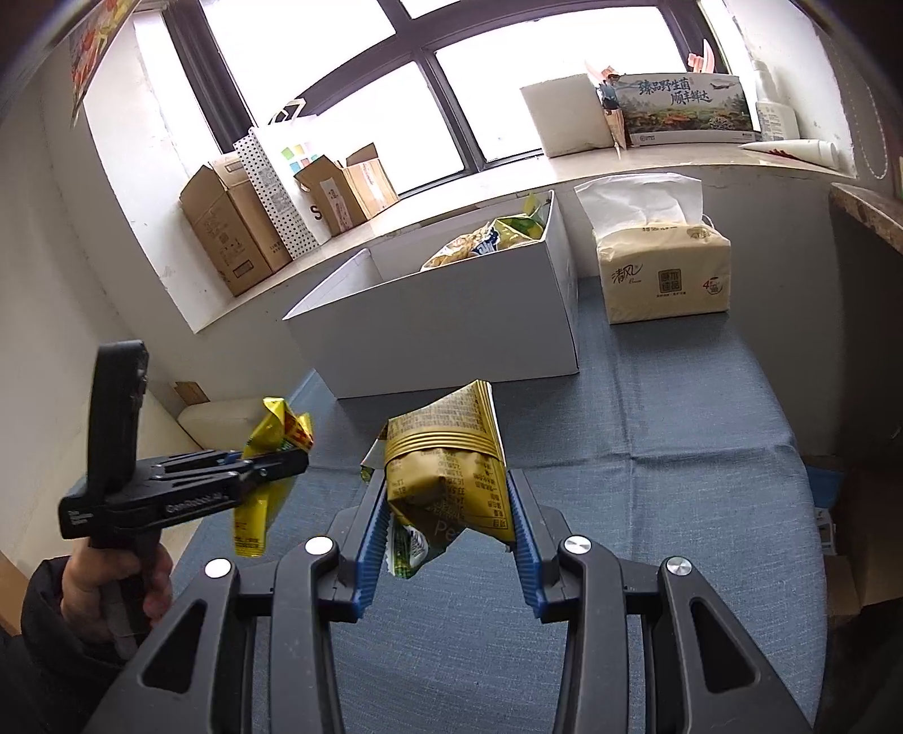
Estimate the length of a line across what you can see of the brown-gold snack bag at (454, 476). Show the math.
Physical size ≈ 3.7 cm
Edge pixels: (386, 486), (504, 470)
Size in pixels = √((504 − 386)² + (486 − 470)²) = 119 px
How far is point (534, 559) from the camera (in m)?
0.075
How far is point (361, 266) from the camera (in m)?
0.476
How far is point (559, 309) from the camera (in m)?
0.249
